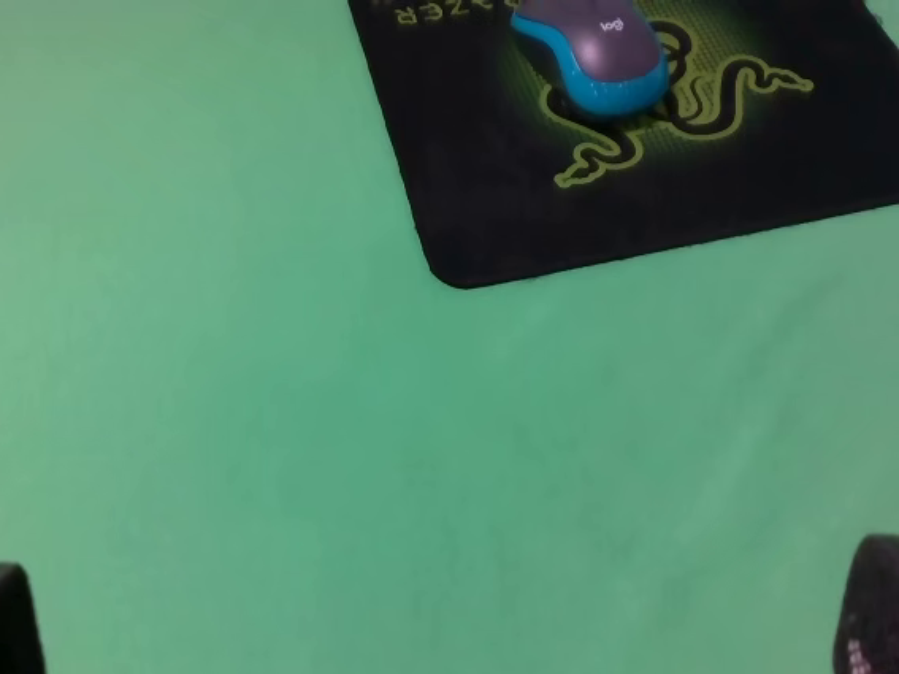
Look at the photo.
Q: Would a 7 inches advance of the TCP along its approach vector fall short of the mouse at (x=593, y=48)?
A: yes
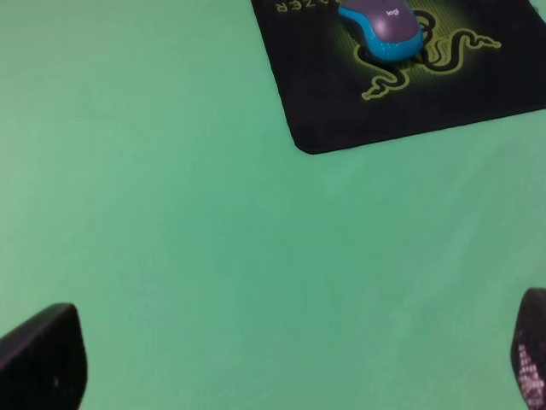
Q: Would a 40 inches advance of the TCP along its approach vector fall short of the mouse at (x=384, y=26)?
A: no
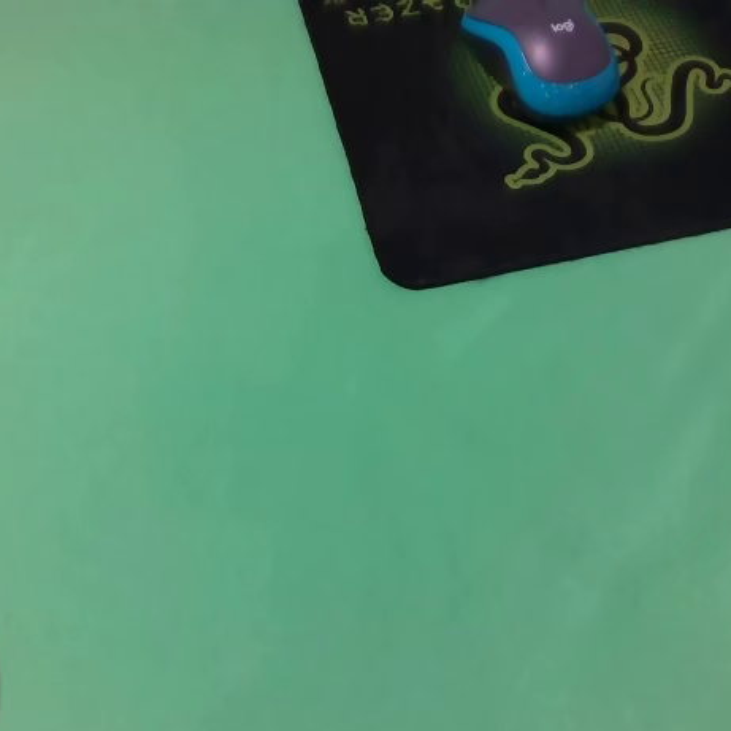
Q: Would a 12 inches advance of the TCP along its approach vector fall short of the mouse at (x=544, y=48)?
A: yes
